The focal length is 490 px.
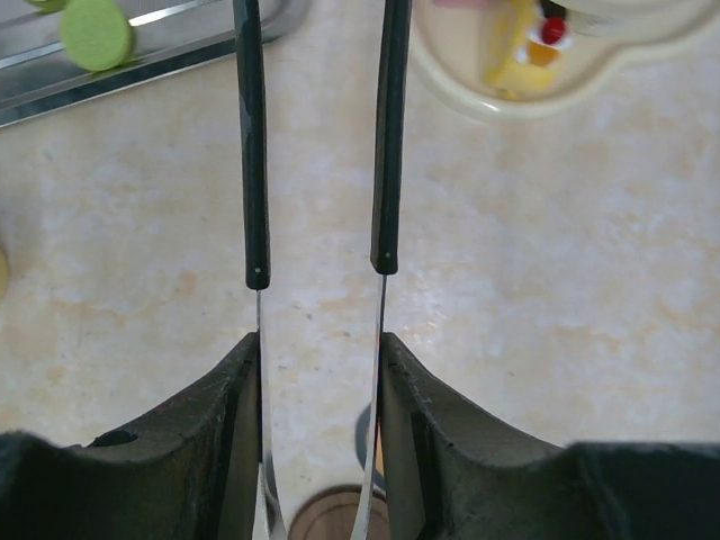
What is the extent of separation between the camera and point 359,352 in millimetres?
344

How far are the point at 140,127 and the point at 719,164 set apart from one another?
1.327ft

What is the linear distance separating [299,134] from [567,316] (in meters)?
0.228

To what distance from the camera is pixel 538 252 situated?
0.348 metres

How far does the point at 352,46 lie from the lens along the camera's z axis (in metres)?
0.328

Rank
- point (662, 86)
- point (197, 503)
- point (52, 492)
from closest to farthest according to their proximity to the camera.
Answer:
point (52, 492)
point (197, 503)
point (662, 86)

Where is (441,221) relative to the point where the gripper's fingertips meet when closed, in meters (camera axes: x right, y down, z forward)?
(0.067, -0.055, 0.193)

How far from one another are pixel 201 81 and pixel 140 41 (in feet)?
0.157

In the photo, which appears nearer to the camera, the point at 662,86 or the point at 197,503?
the point at 197,503

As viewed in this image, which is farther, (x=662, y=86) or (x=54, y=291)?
(x=662, y=86)

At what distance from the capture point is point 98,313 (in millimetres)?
328

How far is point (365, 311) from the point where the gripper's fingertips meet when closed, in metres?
0.194

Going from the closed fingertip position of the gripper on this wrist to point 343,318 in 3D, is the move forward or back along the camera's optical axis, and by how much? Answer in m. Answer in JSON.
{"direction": "forward", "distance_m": 0.193}

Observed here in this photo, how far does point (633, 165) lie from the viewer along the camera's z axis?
349 mm

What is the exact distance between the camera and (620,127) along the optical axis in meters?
0.346

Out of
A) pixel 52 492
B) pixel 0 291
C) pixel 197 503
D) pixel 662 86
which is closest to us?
pixel 52 492

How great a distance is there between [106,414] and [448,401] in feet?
1.046

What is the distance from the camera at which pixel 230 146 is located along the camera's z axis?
0.326 metres

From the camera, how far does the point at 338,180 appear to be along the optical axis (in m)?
0.334

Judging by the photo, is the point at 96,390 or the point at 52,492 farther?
the point at 96,390

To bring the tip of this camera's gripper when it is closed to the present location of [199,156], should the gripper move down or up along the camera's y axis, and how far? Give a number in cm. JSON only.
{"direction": "up", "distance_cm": 9.8}

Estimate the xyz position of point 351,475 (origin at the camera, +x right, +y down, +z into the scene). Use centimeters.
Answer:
(-0.6, 14.8, 34.9)

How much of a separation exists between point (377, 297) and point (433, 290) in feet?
0.131

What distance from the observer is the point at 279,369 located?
1.116ft

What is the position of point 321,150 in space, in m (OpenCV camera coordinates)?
(-0.027, -0.082, 0.331)

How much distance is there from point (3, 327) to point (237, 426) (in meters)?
0.324

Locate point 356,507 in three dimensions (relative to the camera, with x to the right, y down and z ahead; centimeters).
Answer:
(-0.3, 17.0, 34.6)
